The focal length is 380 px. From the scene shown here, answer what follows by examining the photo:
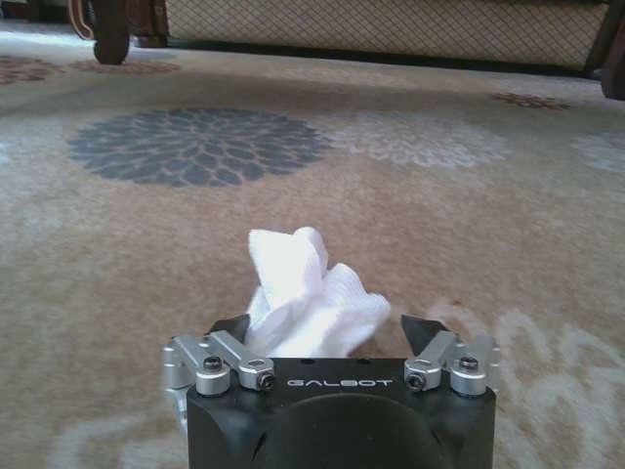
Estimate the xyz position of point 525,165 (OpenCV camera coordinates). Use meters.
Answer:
(0.311, -0.102, 0.541)

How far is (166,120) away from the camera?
0.642 meters

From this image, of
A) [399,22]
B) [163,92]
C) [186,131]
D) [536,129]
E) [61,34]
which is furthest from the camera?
[61,34]

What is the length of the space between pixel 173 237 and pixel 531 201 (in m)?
0.391

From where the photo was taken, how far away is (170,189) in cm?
41.2

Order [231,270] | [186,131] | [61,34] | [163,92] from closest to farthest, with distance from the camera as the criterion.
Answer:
[231,270] < [186,131] < [163,92] < [61,34]

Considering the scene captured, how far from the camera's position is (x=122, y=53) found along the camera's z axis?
3.690ft

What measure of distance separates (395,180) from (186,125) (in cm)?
36.0

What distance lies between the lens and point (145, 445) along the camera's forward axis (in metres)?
0.175

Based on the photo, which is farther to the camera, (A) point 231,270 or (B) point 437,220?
(B) point 437,220

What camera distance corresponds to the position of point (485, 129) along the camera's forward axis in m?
0.704

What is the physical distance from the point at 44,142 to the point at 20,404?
446 millimetres

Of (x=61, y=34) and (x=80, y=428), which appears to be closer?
(x=80, y=428)

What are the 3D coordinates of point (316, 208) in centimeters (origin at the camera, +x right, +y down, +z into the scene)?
(0.9, -2.9, 39.1)

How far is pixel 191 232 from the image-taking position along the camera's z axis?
34.0cm

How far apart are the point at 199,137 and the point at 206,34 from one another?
113.6 cm

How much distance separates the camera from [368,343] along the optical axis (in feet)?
0.744

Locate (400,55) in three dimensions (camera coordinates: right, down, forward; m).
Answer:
(0.369, -0.720, 1.505)

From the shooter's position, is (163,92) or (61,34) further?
(61,34)

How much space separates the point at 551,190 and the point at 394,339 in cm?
36.7

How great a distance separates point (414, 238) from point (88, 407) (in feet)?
0.902

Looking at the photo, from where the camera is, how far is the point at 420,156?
0.548 meters

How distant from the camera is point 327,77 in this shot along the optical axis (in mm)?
1130
